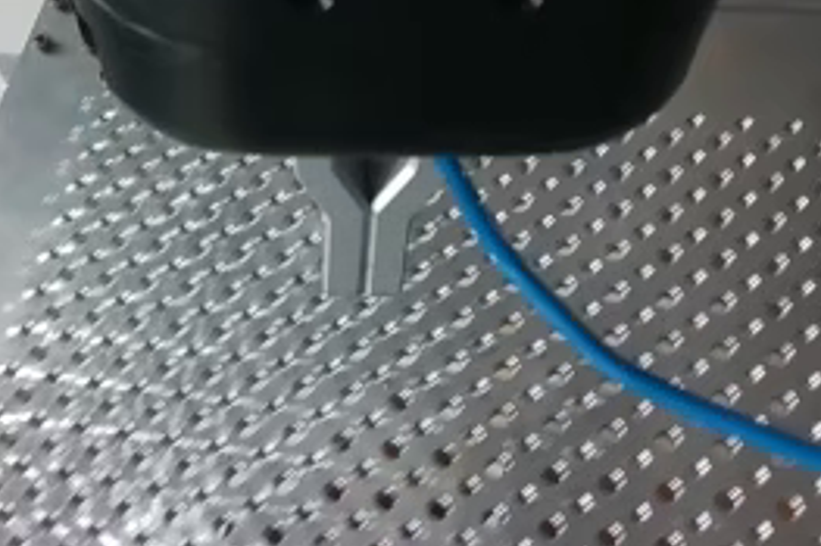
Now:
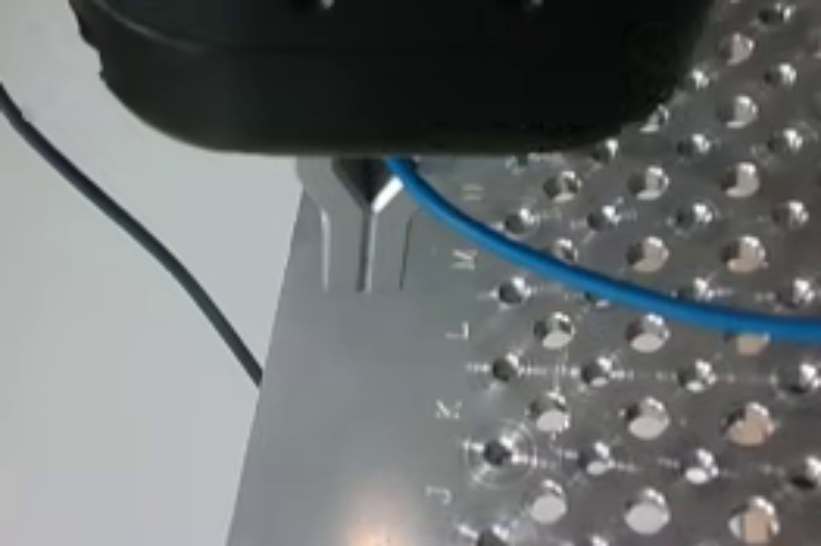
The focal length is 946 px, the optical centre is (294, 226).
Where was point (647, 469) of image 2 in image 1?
out of view
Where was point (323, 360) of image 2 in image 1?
out of view
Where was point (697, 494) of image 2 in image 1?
out of view
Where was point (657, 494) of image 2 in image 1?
out of view
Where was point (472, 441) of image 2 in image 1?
out of view
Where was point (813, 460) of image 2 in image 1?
out of view
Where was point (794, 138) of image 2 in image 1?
out of view
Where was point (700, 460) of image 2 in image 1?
out of view
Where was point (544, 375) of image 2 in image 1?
out of view
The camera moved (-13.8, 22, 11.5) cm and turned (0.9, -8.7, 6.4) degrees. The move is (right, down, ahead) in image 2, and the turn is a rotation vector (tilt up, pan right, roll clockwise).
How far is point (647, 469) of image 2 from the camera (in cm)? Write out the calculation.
In image 1: out of view, so can't triangulate
Depth by eye ≈ 19.9 cm
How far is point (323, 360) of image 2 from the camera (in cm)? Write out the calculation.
In image 1: out of view, so can't triangulate
Depth by eye ≈ 23.9 cm
